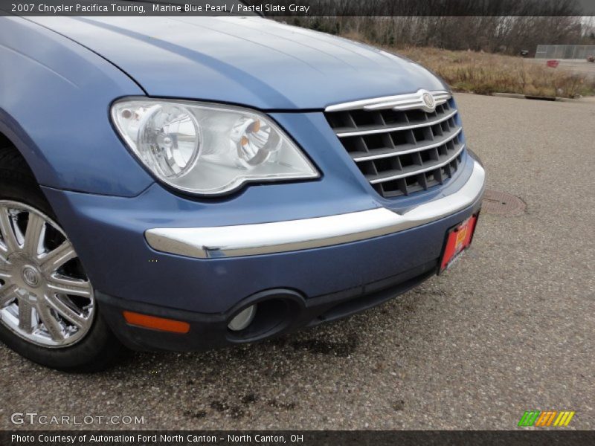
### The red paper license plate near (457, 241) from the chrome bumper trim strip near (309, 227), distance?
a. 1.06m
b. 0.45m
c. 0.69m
c. 0.69m

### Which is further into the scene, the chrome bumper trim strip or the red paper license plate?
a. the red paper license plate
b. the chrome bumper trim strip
a. the red paper license plate

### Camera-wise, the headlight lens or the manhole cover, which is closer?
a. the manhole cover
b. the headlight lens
b. the headlight lens

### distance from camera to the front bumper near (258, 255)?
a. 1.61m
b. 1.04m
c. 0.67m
a. 1.61m

